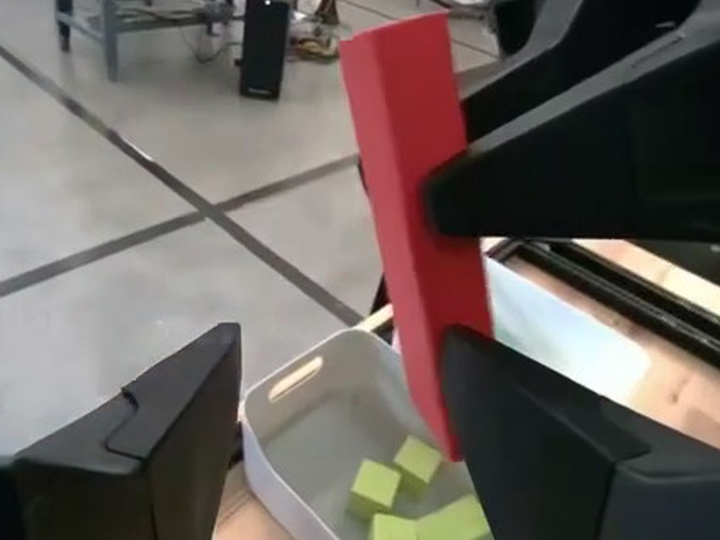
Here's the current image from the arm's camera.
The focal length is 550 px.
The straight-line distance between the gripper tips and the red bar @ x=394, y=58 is 5.5 centimetres.
